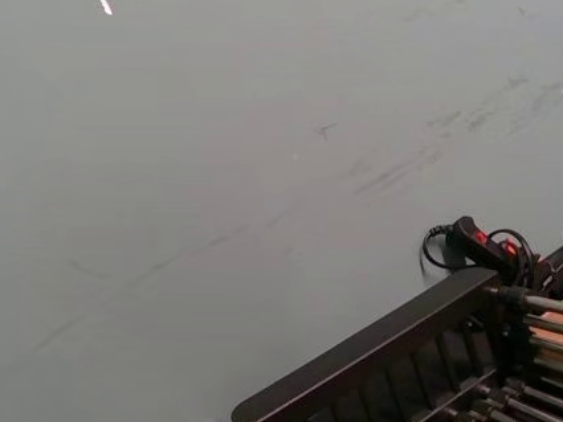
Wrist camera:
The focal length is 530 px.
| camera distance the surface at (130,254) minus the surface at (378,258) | -0.100 m |
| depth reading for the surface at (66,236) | 0.374 m |
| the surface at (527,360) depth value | 0.411 m |
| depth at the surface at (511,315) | 0.409 m |
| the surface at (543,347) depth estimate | 0.399 m |
